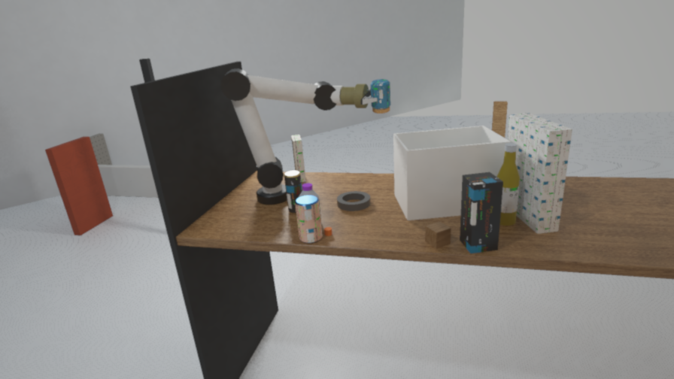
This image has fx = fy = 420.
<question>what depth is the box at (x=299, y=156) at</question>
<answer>5.3 ft.</answer>
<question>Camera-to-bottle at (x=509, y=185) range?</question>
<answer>3.8 ft.</answer>
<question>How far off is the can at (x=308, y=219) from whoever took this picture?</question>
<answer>3.8 ft.</answer>
